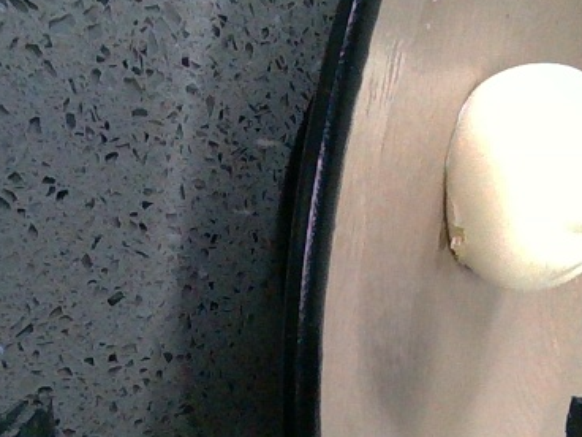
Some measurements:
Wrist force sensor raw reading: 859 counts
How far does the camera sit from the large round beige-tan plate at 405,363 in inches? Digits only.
6.4
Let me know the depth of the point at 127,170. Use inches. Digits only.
4.3
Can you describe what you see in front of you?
I see a speckled grey surface with a dark-rimmed, beige dish or pan on the right side of the view. A smooth, rounded cream-coloured item sits on the beige surface, partly cut off by the edge of the photo.
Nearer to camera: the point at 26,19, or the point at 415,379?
point at 26,19
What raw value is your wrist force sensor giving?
859 counts
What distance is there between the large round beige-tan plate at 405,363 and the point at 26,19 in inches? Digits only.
4.6
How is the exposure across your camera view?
It is uneven, with a dim left side and a very bright, nearly washed-out area on the right.
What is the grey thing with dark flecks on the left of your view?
A speckled countertop
